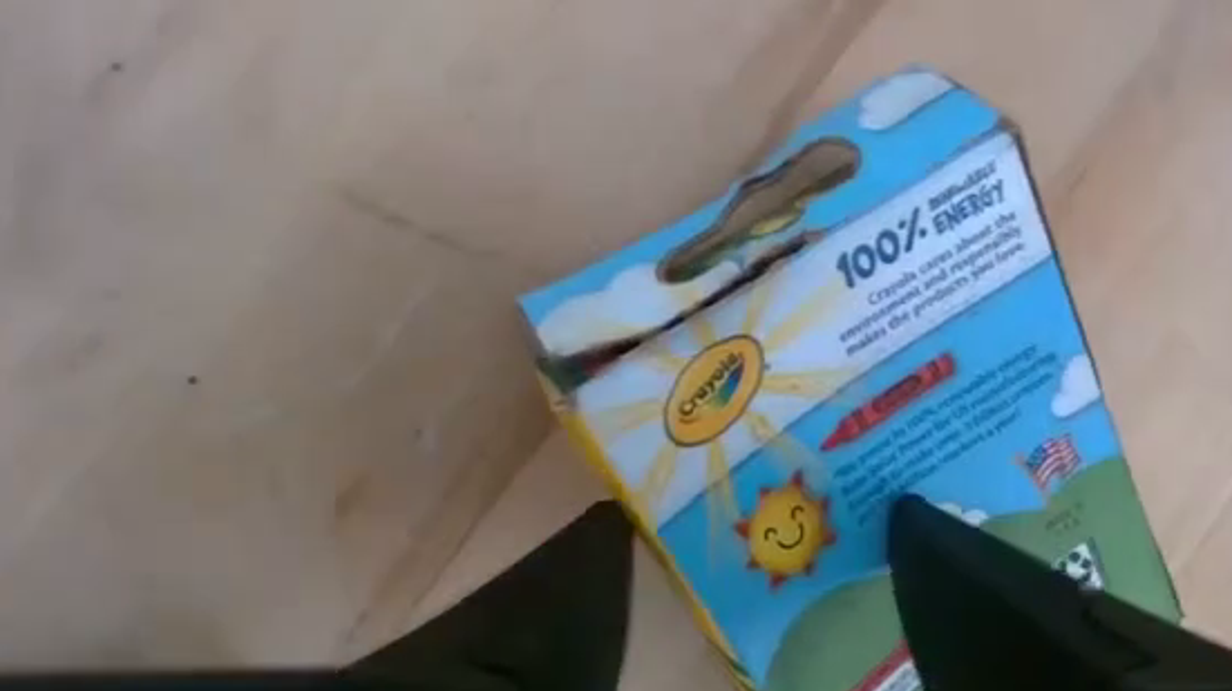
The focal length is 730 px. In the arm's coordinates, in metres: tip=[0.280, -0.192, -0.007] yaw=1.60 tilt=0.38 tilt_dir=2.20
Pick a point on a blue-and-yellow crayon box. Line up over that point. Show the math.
Blue-and-yellow crayon box: pixel (814, 356)
Where the gripper would land: (766, 535)
Offset right in the image ≈ -0.002 m
Offset up in the image ≈ 0.028 m
Image right, in the arm's axes = (cos(yaw), sin(yaw)) = (cos(1.60), sin(1.60)) = (-0.029, 1.000)
Image up, in the arm's axes = (-sin(yaw), cos(yaw)) = (-1.000, -0.029)
Move = offset right × image right + offset up × image up = -0.002 × (-0.029, 1.000) + 0.028 × (-1.000, -0.029) = (-0.028, -0.003) m
Target = tip + move = (0.280, -0.192) + (-0.028, -0.003) = (0.252, -0.195) m
Distance to move = √((-0.028)² + (-0.003)²) = 0.028 m
Lined up to begin with (within 0.02 m)? 0.028 ≥ 0.02, so no
